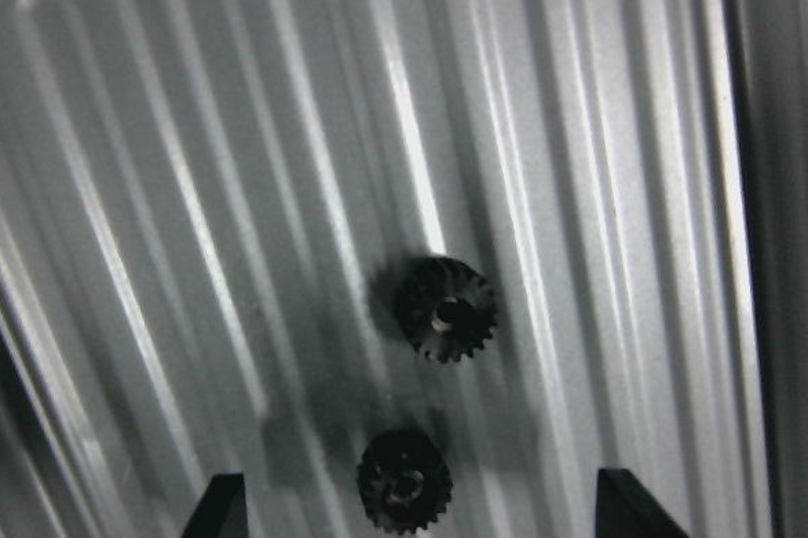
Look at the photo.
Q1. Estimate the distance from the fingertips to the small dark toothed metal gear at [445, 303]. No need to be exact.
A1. 0.05 meters

